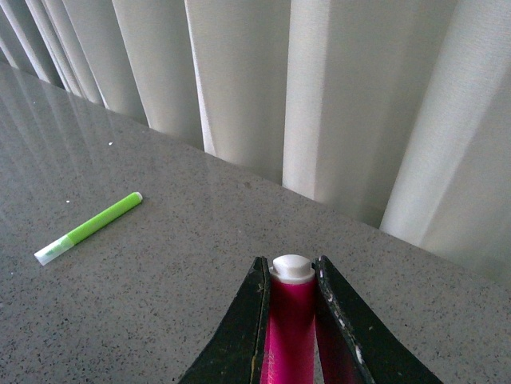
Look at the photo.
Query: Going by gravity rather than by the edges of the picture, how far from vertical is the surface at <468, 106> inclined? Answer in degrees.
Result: Roughly 6°.
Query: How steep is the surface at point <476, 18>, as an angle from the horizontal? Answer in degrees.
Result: Roughly 87°.
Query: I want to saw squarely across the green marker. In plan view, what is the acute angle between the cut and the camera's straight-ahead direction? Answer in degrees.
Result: Roughly 49°.
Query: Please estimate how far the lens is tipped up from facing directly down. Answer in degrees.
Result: Roughly 50°.
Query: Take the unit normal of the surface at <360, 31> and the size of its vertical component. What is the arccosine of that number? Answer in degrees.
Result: Roughly 87°.
